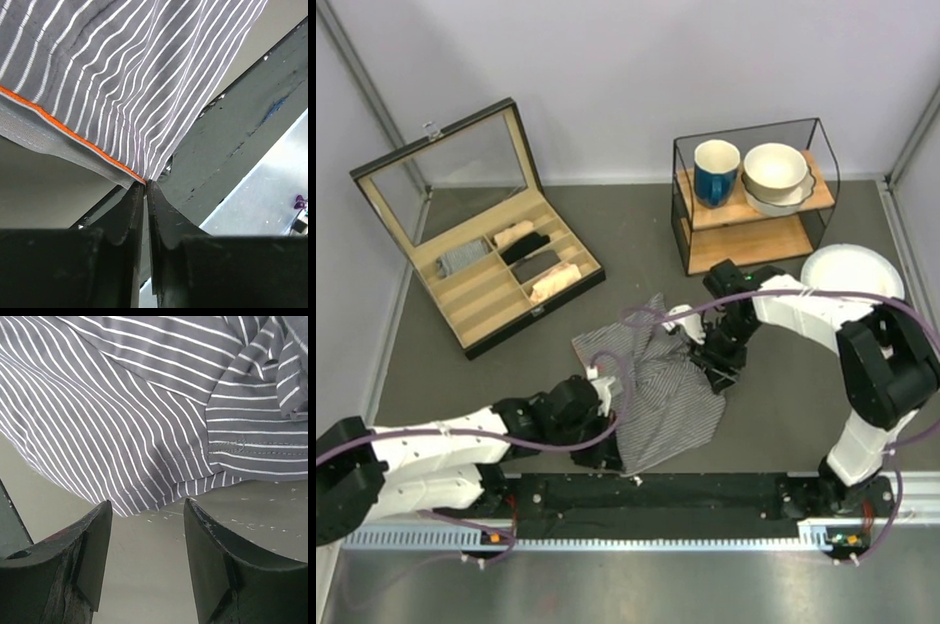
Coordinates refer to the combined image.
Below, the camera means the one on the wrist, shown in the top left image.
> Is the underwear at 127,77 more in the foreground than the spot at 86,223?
Yep
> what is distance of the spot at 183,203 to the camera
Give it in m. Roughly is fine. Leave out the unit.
0.21
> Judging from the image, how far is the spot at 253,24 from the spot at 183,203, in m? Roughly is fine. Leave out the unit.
0.14
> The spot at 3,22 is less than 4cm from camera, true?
Nope
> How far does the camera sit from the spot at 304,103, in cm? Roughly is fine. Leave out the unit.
29
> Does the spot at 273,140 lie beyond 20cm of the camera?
Yep
